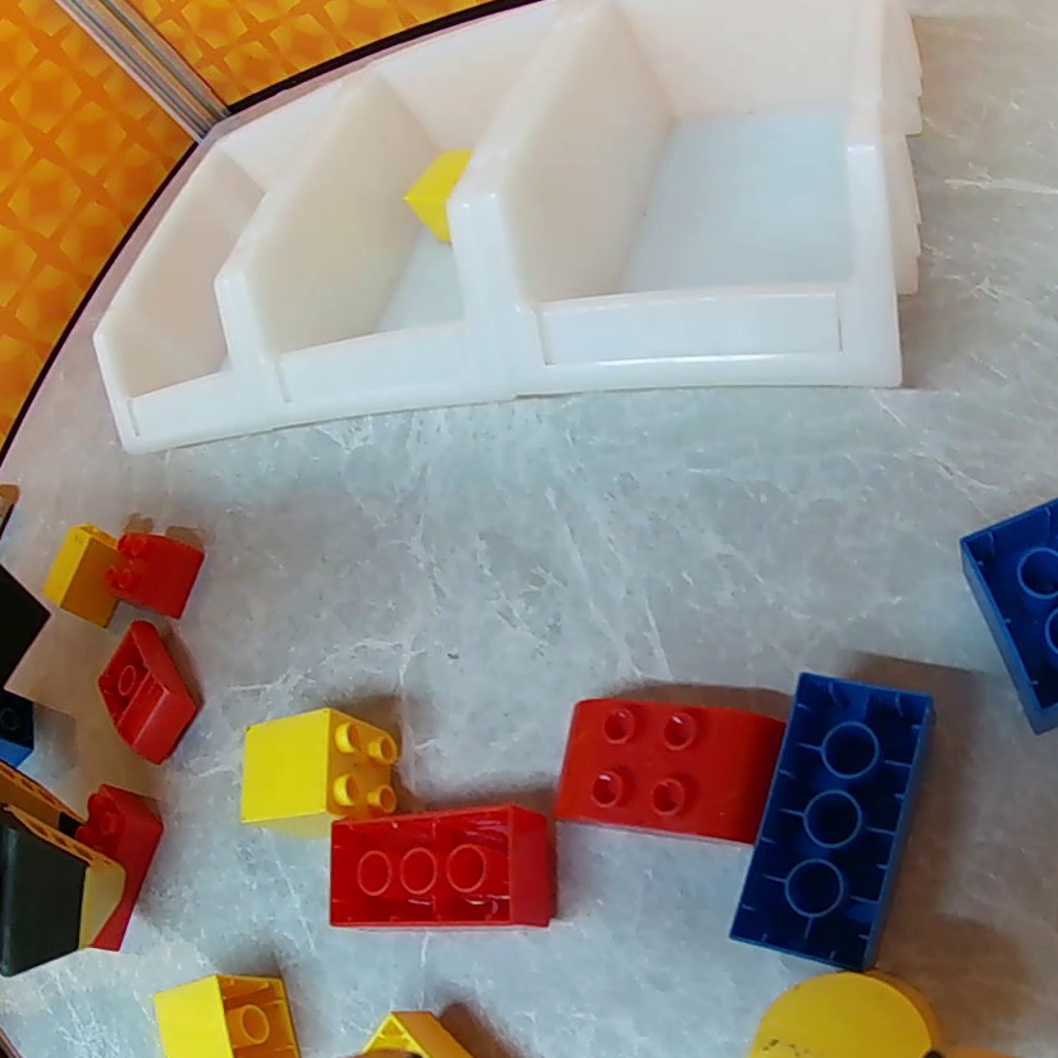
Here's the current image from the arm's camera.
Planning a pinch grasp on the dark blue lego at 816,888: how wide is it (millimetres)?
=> Roughly 33 millimetres.
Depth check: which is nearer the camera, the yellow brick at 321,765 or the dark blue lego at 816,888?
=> The dark blue lego.
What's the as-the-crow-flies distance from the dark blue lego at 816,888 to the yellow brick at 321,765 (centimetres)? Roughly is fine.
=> Roughly 14 centimetres.
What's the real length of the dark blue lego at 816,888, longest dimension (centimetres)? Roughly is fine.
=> Roughly 6 centimetres.
